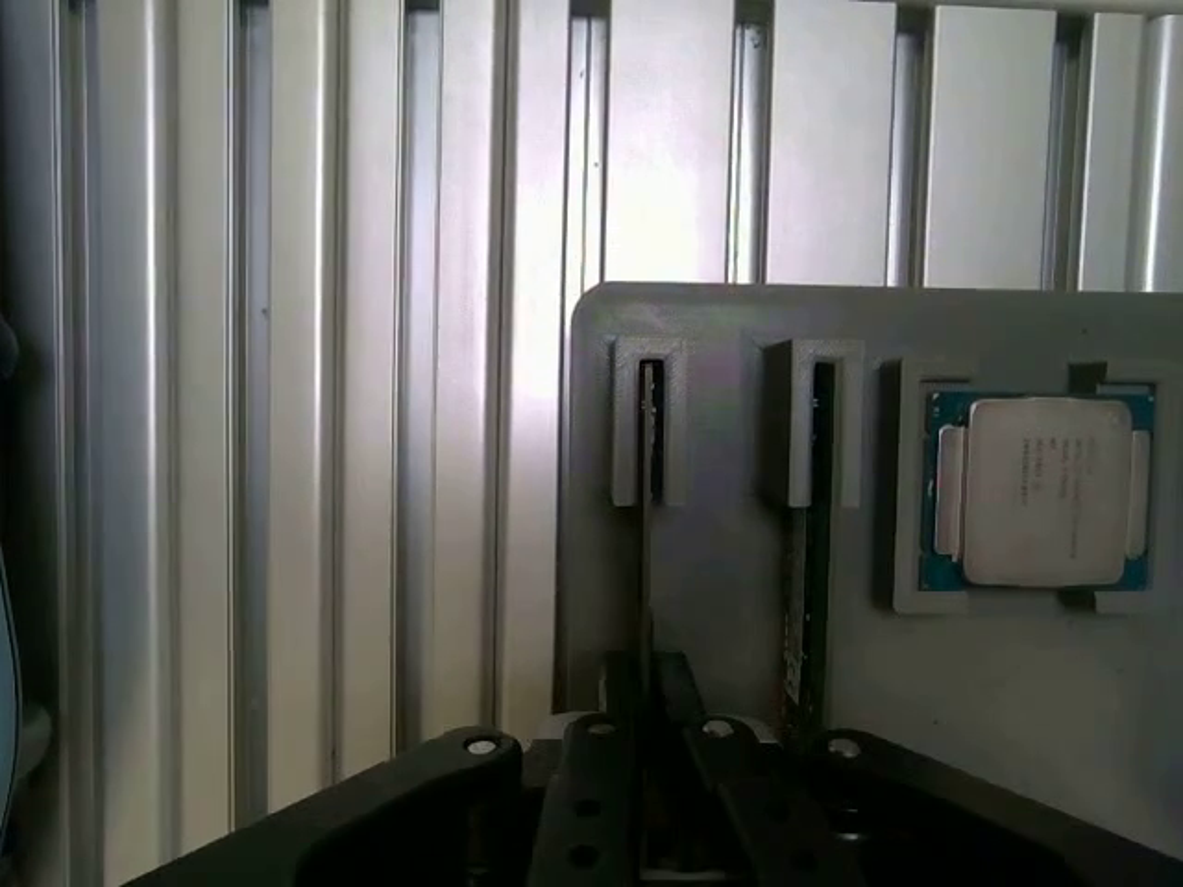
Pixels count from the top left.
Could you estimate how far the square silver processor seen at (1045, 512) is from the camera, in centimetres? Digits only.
16.1
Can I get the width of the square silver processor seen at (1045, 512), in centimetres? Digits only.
3.8
